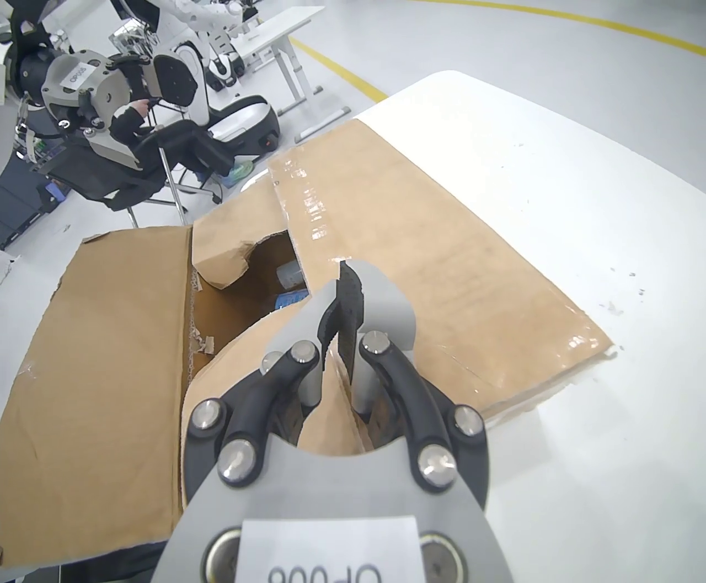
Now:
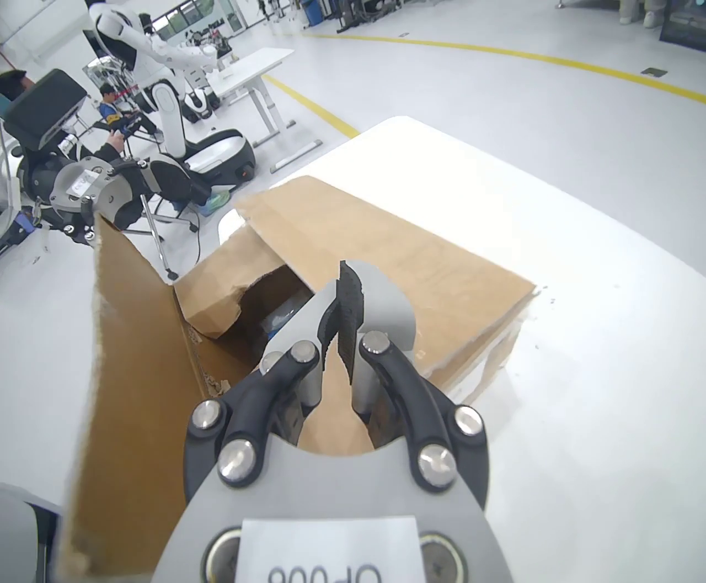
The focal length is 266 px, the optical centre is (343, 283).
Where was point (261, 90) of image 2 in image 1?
[288, 51]
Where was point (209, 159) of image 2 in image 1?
[233, 127]
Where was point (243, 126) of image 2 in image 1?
[268, 93]
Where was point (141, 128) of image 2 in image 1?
[166, 97]
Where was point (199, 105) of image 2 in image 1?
[224, 71]
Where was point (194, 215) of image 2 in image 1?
[217, 185]
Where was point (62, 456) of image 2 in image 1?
hidden
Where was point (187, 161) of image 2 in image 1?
[211, 129]
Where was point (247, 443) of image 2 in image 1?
on the gripper
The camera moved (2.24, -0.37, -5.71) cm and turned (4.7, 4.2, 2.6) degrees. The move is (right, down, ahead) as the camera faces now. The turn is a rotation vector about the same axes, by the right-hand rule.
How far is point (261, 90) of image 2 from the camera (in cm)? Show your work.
In image 1: (288, 51)
Lens distortion: too large to triangulate
Depth ≈ 179.0 cm
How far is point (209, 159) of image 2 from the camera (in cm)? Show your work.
In image 1: (233, 127)
Lens distortion: small
With the camera's turn undone = (233, 127) rotated by (-4.7, -4.2, -2.6) degrees = (208, 156)
Shift in y = 156 - 159 = -3 px, too small to triangulate
Depth ≈ 190.6 cm
